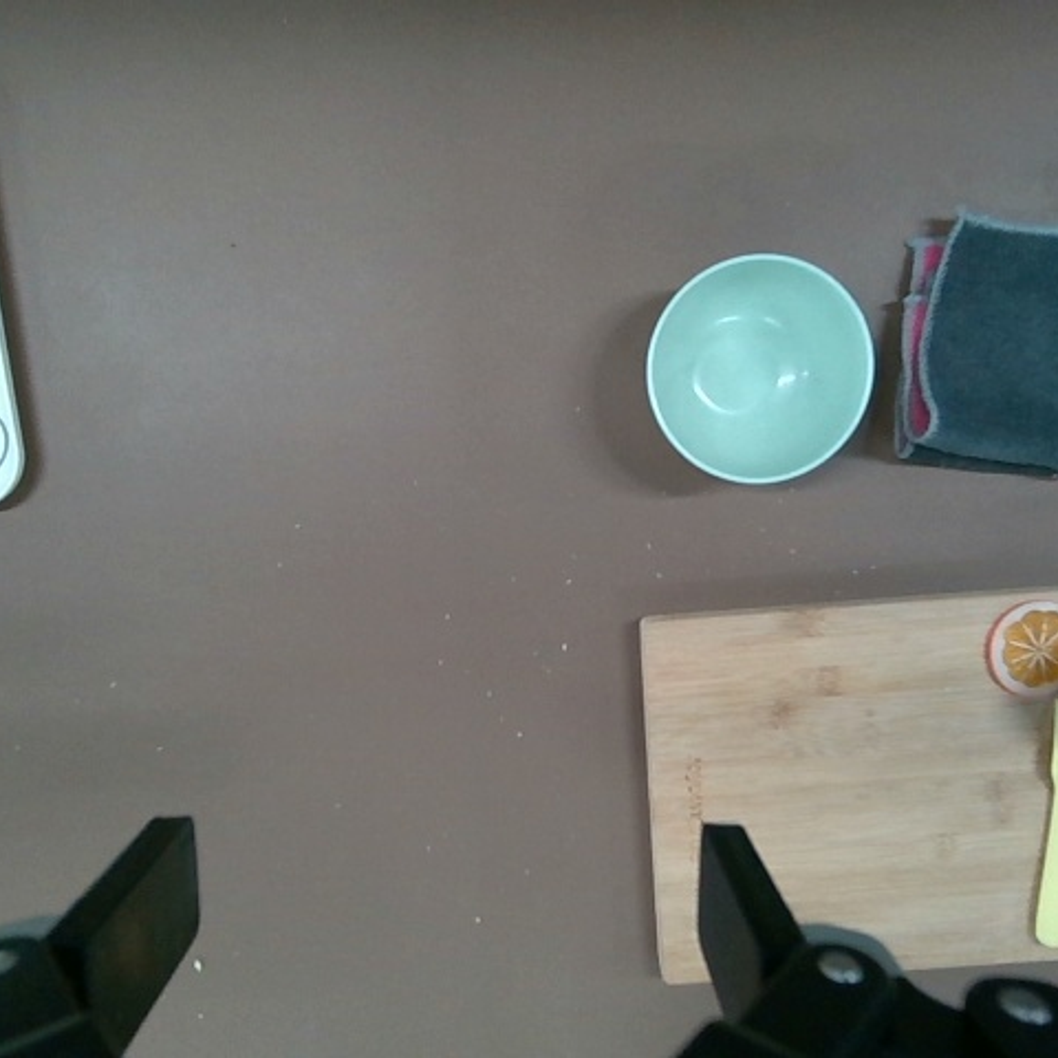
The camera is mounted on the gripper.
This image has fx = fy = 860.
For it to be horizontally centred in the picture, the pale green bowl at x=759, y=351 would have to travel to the left.
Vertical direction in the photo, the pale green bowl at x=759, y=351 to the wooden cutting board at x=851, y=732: down.
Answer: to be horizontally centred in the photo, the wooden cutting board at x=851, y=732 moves left.
